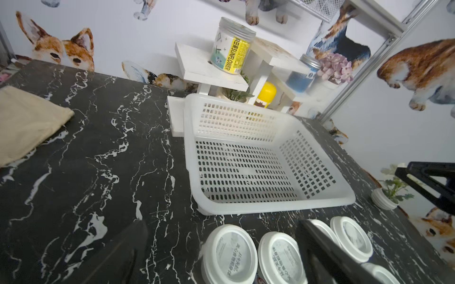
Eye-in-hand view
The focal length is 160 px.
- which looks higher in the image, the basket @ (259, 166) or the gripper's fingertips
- the basket @ (259, 166)
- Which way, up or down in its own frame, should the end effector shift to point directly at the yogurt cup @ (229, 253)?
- down
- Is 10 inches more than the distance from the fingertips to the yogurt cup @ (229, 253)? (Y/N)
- Y
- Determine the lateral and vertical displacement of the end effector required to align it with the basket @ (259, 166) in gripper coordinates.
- 3.9 inches right / 6.5 inches down
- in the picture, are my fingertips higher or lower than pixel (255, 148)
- lower
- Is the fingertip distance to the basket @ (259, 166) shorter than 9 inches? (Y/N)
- N
